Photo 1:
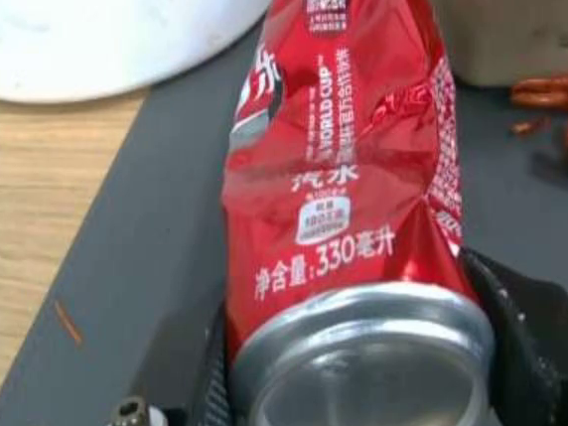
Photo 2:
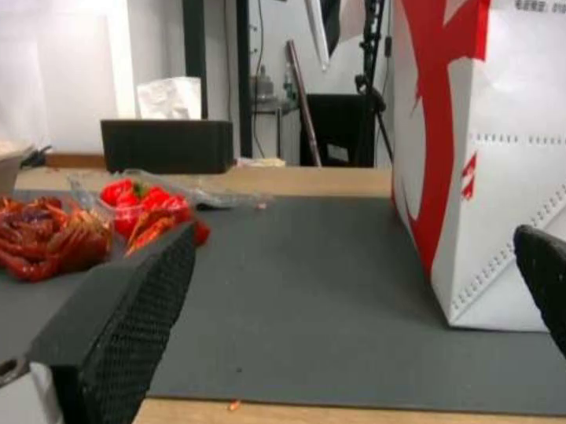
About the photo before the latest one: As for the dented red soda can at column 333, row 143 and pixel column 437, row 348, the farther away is the dented red soda can at column 333, row 143.
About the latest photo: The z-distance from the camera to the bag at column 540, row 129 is 218 mm.
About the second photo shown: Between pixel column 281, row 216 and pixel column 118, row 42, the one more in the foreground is pixel column 281, row 216.
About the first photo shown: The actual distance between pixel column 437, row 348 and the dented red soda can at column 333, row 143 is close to 41 mm.
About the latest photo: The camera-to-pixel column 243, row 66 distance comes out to 1332 mm.
